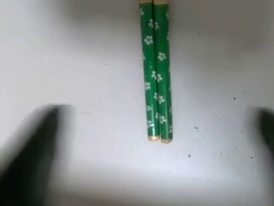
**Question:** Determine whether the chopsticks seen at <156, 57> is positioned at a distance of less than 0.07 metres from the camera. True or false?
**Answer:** False

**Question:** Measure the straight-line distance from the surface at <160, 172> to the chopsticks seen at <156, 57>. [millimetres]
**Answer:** 70

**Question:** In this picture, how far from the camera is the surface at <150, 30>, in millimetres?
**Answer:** 160

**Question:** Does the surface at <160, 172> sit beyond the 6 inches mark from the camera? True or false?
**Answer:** True

